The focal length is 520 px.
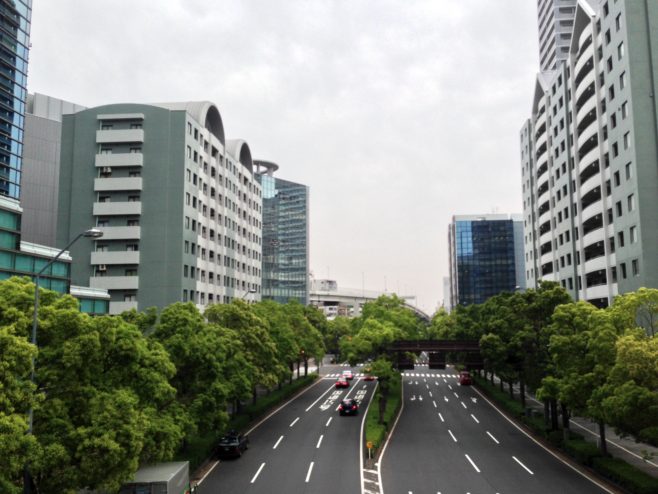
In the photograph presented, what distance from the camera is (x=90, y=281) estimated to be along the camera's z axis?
5929 centimetres

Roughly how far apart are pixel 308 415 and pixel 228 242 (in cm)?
3558

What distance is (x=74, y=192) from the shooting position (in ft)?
200

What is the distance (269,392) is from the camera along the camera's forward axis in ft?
179

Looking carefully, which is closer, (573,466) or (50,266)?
(573,466)

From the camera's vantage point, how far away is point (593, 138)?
56.2 m

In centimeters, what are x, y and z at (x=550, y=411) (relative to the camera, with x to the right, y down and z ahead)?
(1997, 1482, 4691)

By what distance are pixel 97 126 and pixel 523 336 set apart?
52.1m

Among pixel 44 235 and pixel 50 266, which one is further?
pixel 44 235

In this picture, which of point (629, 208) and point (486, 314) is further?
point (486, 314)

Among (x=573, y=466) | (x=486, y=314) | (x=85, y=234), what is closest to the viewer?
(x=85, y=234)

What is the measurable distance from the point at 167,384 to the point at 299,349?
42.9m

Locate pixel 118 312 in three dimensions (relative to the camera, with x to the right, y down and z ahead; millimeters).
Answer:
(-23685, 7320, 58730)

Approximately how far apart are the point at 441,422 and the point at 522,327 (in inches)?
468

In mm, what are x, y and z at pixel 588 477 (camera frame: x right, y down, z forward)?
(15060, 13360, 30174)

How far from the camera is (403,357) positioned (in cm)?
5304

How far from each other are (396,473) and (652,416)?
14374 millimetres

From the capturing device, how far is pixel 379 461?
3398 cm

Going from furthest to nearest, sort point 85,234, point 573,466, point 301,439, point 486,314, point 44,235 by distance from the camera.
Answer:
point 44,235 > point 486,314 > point 301,439 > point 573,466 > point 85,234

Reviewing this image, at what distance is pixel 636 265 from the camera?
44.4 m

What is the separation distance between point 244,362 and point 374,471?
12.6 m

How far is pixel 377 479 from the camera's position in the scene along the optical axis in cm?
2988

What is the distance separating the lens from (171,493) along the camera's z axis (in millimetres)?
22244
